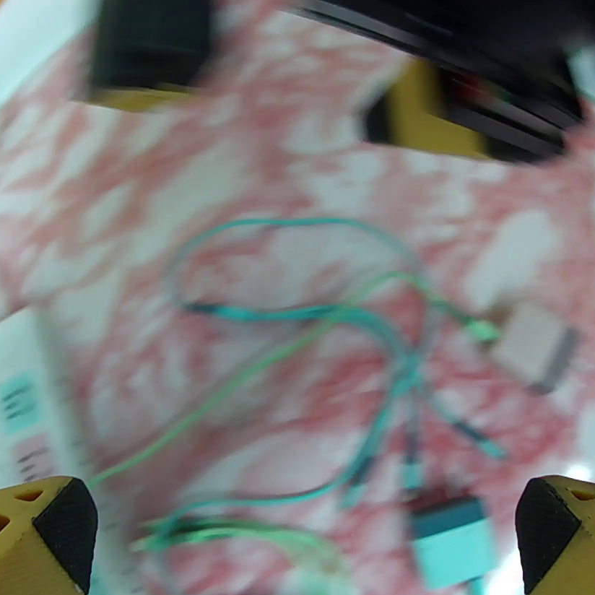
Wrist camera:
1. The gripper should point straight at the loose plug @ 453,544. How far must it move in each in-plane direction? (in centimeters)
Right: 8.5 centimeters, down: 13.6 centimeters
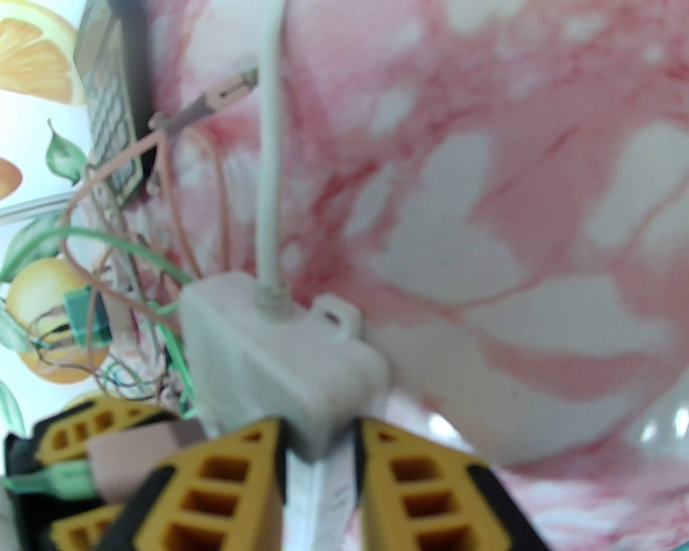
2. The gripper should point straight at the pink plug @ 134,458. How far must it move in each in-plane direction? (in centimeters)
Left: 6.2 centimeters, down: 1.2 centimeters
